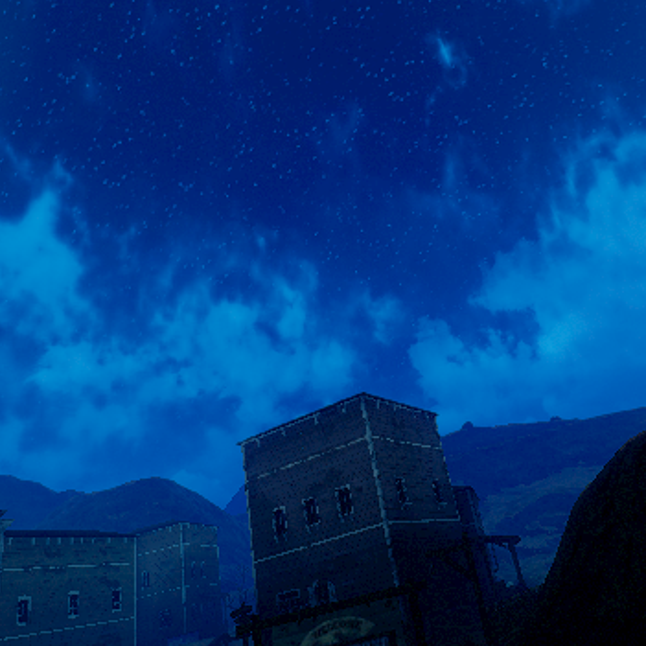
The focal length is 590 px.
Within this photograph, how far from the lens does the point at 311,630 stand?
11195 mm

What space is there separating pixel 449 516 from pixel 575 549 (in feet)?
69.5

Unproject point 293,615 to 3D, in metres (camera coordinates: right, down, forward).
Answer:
(-0.43, 5.33, 11.33)

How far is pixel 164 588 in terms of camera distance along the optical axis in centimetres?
6386

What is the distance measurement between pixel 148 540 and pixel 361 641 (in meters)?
60.6

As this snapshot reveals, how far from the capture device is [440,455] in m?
34.6

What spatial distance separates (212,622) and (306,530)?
4396 cm

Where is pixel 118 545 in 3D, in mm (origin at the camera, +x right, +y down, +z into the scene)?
(-15912, 17863, 51828)

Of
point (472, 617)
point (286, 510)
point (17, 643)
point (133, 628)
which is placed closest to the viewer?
point (472, 617)

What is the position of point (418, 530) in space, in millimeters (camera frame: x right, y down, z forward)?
(4923, 10217, 29310)

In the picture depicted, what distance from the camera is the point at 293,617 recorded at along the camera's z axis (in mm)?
11312

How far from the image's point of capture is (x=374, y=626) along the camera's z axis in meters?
11.1

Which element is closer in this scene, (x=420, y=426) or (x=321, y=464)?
(x=321, y=464)

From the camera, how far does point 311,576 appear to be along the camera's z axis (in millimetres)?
28978

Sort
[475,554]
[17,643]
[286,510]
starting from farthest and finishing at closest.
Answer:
[17,643], [475,554], [286,510]

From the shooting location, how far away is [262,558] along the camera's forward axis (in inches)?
1222

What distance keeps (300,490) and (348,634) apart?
19.8m

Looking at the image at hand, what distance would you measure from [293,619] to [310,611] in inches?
12.4

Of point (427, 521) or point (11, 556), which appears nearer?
point (427, 521)

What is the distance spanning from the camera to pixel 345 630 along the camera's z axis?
11107mm

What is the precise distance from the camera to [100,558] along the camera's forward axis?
49.9m

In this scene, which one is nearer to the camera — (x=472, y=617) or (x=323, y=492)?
(x=472, y=617)

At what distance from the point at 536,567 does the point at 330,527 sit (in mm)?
49623
